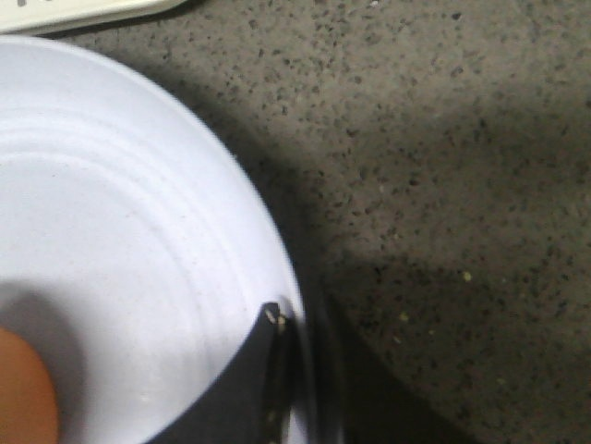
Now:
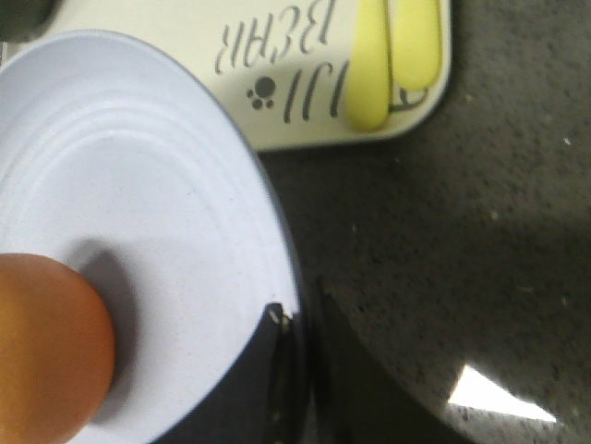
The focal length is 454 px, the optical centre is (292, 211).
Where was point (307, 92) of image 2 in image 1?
out of view
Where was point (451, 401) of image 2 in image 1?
hidden
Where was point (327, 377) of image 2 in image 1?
on the gripper
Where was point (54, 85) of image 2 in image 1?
out of view
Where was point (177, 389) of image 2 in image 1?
out of view
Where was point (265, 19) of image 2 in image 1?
out of view
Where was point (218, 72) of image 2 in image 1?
out of view
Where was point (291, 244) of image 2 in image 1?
moved
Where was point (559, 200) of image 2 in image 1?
[370, 73]
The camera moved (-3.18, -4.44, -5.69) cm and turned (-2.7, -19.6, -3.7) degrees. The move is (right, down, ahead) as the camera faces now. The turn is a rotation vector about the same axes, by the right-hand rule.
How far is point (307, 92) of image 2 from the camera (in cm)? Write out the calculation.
Match in image 1: out of view, so can't triangulate
Depth ≈ 25.2 cm
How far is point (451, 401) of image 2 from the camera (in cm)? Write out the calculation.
Match in image 1: hidden, so can't triangulate
Depth ≈ 19.7 cm
